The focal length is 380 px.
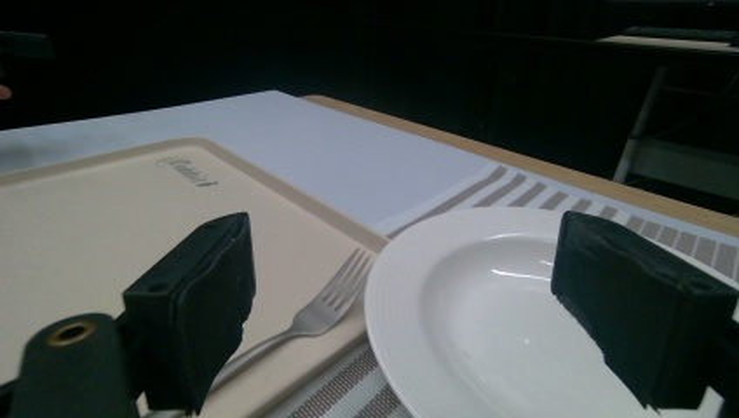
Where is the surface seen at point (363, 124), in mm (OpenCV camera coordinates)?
(-8, -127, 574)

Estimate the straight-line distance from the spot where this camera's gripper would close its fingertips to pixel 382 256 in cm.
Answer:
11.8

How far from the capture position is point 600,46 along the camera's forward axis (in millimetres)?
1087

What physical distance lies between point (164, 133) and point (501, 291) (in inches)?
18.85

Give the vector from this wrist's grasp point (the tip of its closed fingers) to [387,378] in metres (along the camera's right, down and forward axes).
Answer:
(-0.001, 0.065, 0.046)

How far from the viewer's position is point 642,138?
146.9 cm

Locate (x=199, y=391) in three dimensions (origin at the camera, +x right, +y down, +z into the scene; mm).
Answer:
(-30, 32, 67)

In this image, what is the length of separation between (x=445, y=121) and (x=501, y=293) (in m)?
1.458

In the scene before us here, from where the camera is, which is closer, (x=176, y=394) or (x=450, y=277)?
(x=176, y=394)

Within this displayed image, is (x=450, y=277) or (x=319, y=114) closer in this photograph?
(x=450, y=277)

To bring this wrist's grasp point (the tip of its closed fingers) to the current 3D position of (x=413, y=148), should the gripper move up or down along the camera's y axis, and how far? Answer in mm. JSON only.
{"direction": "up", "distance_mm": 84}

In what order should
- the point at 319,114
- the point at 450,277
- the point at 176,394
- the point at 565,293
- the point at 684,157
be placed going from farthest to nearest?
1. the point at 684,157
2. the point at 319,114
3. the point at 450,277
4. the point at 565,293
5. the point at 176,394

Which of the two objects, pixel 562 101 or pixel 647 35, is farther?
pixel 562 101

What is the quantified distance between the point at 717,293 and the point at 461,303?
17.6cm

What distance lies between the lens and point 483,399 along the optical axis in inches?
6.83

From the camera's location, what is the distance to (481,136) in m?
1.677

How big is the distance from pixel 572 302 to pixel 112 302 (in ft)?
0.842

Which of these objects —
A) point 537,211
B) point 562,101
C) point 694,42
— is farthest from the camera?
point 562,101

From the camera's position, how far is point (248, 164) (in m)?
0.400

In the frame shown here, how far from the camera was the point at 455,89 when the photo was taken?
155.9 centimetres

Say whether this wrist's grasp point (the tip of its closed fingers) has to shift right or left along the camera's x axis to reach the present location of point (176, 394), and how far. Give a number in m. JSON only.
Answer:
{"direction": "left", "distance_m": 0.041}

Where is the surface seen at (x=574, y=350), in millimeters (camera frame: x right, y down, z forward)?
(113, 78, 206)

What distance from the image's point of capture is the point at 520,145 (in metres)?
1.707

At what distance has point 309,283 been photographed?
0.256 metres

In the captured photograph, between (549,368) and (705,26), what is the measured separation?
1.622 meters

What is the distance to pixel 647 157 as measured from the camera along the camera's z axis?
4.830 feet

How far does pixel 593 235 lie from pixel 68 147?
22.28 inches
